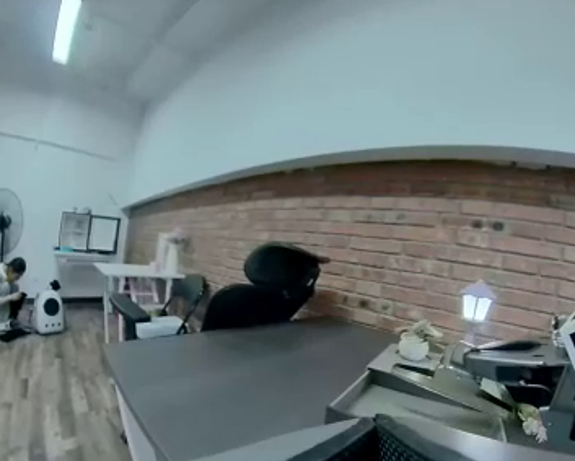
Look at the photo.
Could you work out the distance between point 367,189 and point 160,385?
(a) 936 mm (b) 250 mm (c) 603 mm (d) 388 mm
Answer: a
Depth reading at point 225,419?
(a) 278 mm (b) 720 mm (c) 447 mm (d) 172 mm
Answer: a
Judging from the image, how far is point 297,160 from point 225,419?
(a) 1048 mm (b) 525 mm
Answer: a
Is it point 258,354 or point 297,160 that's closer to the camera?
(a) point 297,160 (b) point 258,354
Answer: b
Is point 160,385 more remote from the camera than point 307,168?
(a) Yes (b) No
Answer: b
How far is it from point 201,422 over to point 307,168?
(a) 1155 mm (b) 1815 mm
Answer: a
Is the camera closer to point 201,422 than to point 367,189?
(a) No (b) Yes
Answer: b
